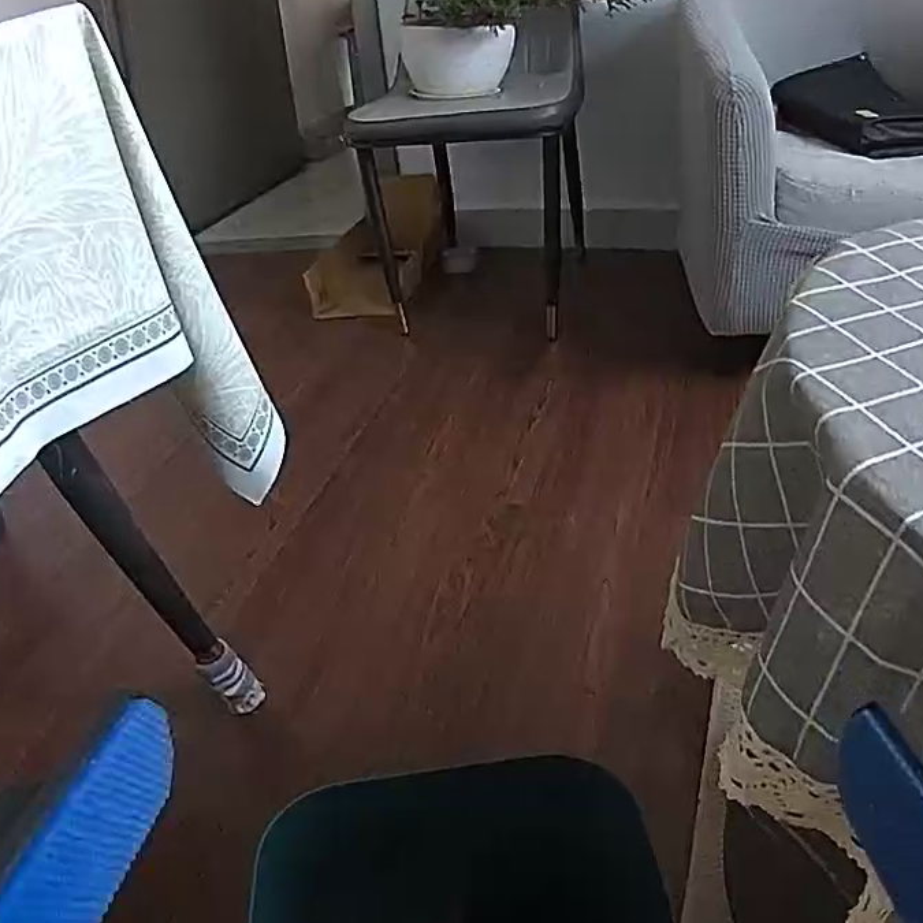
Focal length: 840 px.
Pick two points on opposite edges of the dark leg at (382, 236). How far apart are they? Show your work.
Physical size ≈ 37.4 cm
Endpoints: (363, 147), (403, 334)
Apparent size = √((403 - 363)² + (334 - 147)²) = 191 px
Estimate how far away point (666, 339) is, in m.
1.506
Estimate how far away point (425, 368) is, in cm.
150.8
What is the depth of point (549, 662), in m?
0.910
